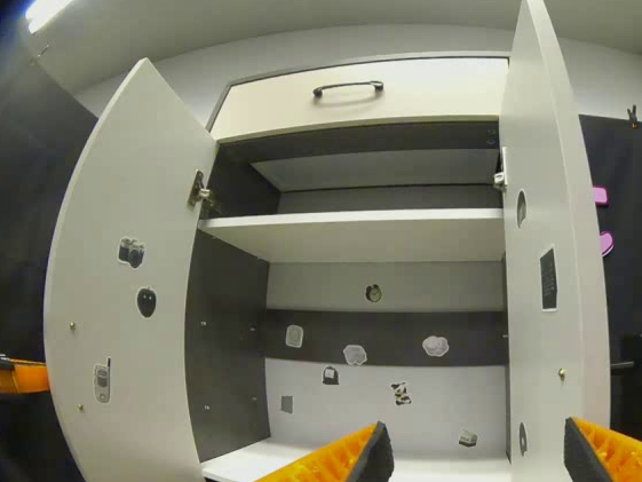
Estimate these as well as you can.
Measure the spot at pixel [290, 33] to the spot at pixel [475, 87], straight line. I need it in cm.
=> 228.5cm
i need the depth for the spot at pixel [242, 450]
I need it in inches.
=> 24.0in
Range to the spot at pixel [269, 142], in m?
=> 0.635m
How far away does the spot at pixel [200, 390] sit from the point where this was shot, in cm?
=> 56.2cm
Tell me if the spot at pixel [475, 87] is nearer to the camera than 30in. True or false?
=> true
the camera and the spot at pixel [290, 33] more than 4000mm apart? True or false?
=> false
